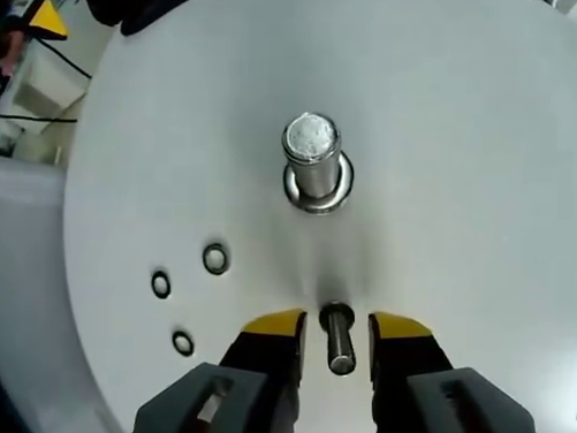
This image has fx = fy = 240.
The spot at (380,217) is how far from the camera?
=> About 12.8 centimetres
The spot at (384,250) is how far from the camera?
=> About 12.6 centimetres
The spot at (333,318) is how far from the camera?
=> About 11.7 centimetres
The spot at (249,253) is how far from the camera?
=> About 13.8 centimetres
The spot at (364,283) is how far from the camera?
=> About 12.5 centimetres
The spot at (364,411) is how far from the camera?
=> About 11.5 centimetres
